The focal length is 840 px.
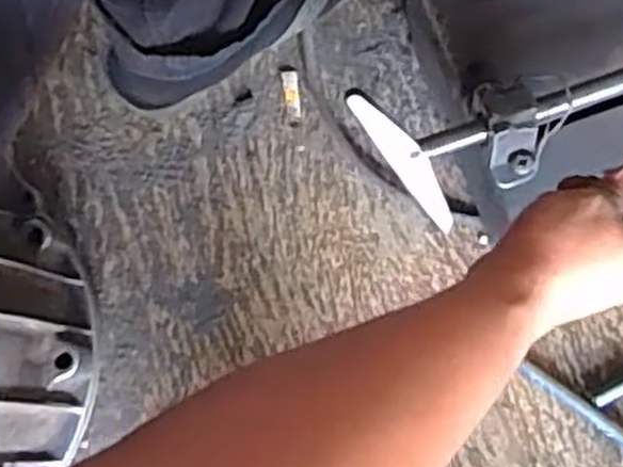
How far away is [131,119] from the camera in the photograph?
27.75 inches

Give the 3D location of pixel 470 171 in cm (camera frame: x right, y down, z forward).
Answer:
(12.8, -5.0, 66.0)

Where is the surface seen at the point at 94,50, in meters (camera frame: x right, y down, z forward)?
(-0.180, -0.154, 0.729)

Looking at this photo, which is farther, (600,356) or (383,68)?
(383,68)

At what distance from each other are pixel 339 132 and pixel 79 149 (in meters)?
0.210

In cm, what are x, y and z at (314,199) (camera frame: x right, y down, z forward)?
(0.3, -2.7, 66.9)

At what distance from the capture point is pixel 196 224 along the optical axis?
678 millimetres

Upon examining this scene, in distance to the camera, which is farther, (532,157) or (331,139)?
(331,139)

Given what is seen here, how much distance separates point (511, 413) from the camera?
23.98 inches

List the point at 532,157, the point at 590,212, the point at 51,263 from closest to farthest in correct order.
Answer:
the point at 590,212, the point at 532,157, the point at 51,263

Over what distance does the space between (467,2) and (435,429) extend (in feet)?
1.317

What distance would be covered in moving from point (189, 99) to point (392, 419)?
1.505ft

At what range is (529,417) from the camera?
1.989ft

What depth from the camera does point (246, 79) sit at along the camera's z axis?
0.698 m

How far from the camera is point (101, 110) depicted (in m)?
0.711

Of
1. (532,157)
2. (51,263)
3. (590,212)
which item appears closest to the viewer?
(590,212)

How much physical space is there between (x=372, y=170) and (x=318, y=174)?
44mm

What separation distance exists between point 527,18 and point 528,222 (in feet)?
0.867

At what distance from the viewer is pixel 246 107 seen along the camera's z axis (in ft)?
2.275

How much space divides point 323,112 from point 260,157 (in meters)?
0.062

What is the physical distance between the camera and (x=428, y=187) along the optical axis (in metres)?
0.566

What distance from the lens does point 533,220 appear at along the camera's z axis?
40.2 centimetres

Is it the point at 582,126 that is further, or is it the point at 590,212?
the point at 582,126
